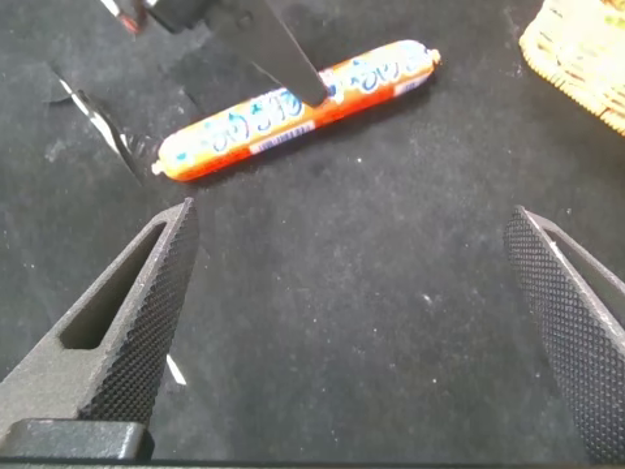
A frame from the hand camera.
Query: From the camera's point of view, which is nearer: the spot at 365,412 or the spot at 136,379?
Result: spot at 136,379
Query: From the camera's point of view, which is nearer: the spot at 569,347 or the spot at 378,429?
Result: spot at 569,347
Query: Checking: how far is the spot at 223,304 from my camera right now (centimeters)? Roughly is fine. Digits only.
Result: 23
